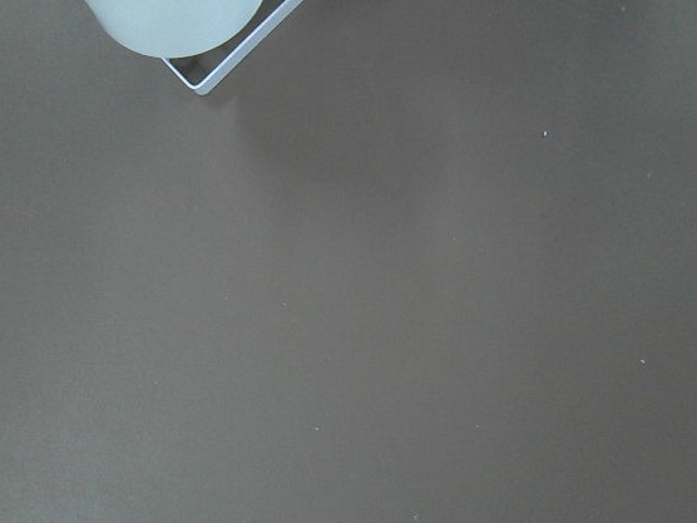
Q: From the camera, how far is the surface at 188,356?
A. 13 in B. 9 in
A: A.
Q: Estimate the real-world distance between the surface at 25,327 and the surface at 13,226.
A. 5 in B. 9 in C. 2 in D. 1 in
A: C.
Q: Let me check the distance from the surface at 188,356 to the surface at 465,439.
A. 10 in B. 4 in C. 6 in D. 3 in
A: C.
Q: how far away is the surface at 528,477 from the camera in this shot
A. 23 in B. 13 in
A: B.
Q: Please report the distance between the lens and the surface at 13,226.
A. 39 in B. 13 in C. 69 in D. 22 in
A: B.
Q: I want to know how far the surface at 465,439 is from the camera.
A. 29 in B. 8 in C. 19 in D. 13 in
A: D.
Q: Compute the depth of the surface at 267,246 in camera coordinates.
A. 12 in B. 26 in C. 6 in
A: A.
Q: What's the depth to the surface at 25,327?
A. 5 in B. 8 in C. 20 in D. 13 in
A: D.
